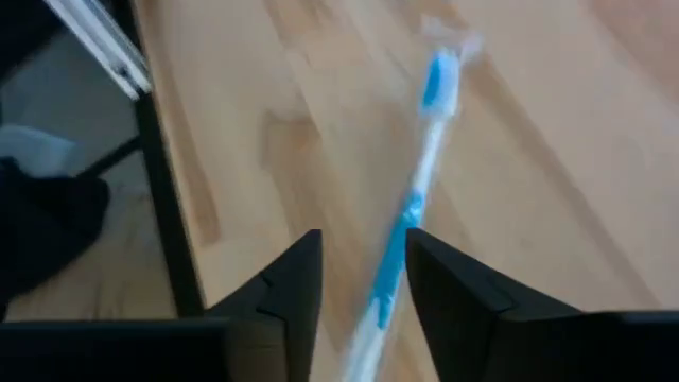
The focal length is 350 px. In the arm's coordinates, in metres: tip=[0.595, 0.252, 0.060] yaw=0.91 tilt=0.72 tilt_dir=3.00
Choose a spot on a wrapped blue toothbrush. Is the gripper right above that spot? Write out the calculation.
Wrapped blue toothbrush: at (413, 207)
Where the gripper would land: (406, 255)
Offset right in the image ≈ 0.005 m
Offset up in the image ≈ 0.021 m
Image right, in the arm's axes = (cos(yaw), sin(yaw)) = (cos(0.91), sin(0.91)) = (0.614, 0.790)
Image up, in the arm's axes = (-sin(yaw), cos(yaw)) = (-0.790, 0.614)
Move = offset right × image right + offset up × image up = 0.005 × (0.614, 0.790) + 0.021 × (-0.790, 0.614) = (-0.014, 0.017) m
New position = tip + move = (0.595, 0.252) + (-0.014, 0.017) = (0.581, 0.269) m
Distance to move = √((-0.014)² + 0.017²) = 0.022 m
Lined up (within 0.02 m)? 0.022 ≥ 0.02, so no
